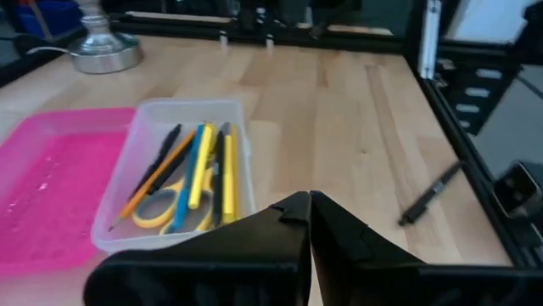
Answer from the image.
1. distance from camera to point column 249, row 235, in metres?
0.063 m
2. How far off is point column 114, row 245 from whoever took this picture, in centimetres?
21.3 cm
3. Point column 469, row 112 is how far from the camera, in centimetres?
66.2 cm
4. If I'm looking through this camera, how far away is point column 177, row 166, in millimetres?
309 mm
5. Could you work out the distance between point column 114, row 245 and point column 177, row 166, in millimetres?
113 mm
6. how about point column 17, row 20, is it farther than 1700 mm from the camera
yes
